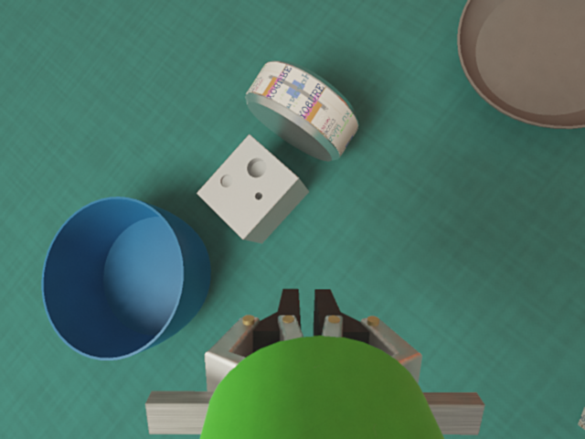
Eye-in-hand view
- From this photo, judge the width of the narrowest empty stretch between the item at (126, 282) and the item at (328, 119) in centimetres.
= 11
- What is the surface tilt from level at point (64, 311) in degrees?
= 89
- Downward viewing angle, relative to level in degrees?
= 76
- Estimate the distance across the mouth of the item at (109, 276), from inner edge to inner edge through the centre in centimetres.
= 12
